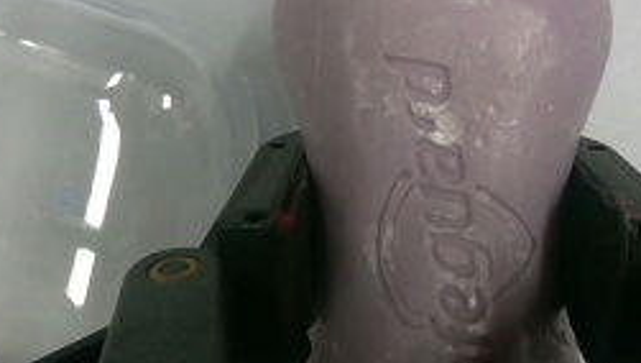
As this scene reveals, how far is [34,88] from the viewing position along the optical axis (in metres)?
0.13

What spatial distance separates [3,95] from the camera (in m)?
0.13

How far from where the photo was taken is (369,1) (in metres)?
0.07

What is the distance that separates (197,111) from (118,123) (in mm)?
19

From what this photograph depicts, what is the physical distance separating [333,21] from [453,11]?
15 millimetres

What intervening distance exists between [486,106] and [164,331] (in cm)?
4.5

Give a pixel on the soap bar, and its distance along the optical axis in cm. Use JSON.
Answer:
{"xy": [440, 169], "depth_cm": 6.9}

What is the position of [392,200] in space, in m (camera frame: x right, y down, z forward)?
(0.009, 0.002, 0.070)

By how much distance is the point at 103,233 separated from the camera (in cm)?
14.0

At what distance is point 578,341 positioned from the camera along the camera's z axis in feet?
0.25

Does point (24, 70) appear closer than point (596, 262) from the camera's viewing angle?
No

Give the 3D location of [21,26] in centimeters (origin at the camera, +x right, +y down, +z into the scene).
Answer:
(-6.6, -3.5, 13.0)

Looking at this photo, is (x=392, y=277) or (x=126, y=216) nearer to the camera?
(x=392, y=277)

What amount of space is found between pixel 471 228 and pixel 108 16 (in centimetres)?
9.8

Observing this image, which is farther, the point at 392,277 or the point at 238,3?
the point at 238,3

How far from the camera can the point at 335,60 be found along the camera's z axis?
7.1 centimetres

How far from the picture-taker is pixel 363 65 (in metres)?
0.07

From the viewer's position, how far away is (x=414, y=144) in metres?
0.07
